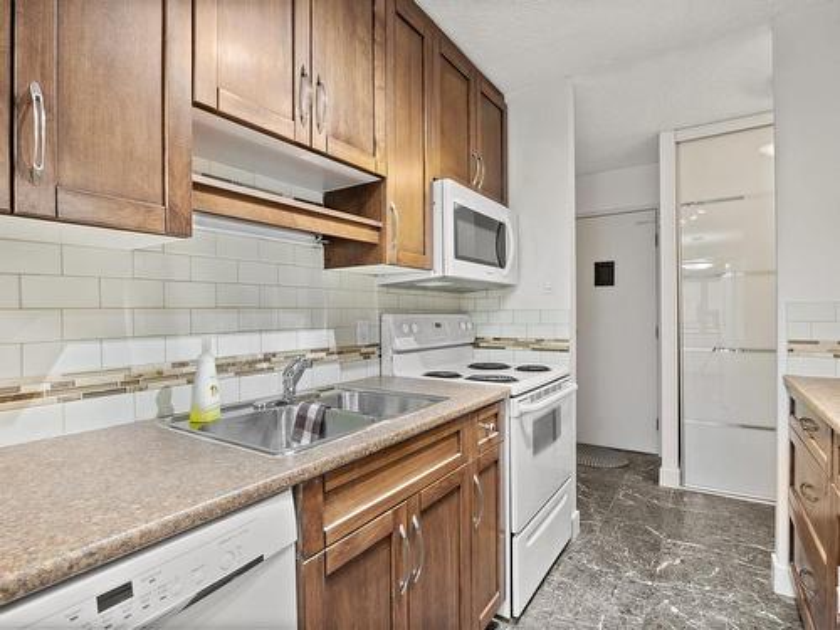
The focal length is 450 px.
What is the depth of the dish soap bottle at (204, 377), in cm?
124.2
